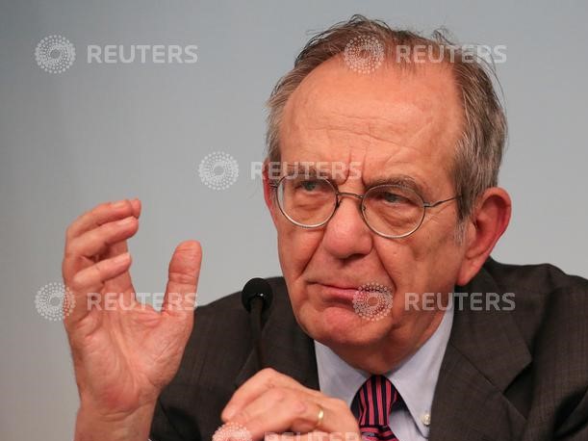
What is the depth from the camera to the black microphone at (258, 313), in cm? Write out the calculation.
Edges: (258, 277), (258, 369)
Actual size parallel to the image plane: about 20.5 cm
Size in pixels = 369 - 277 = 92 px
Focal length: about 2010 px
Depth = focal length * actual size / size in pixels = 2010 * 20.5 / 92 = 447.9 cm
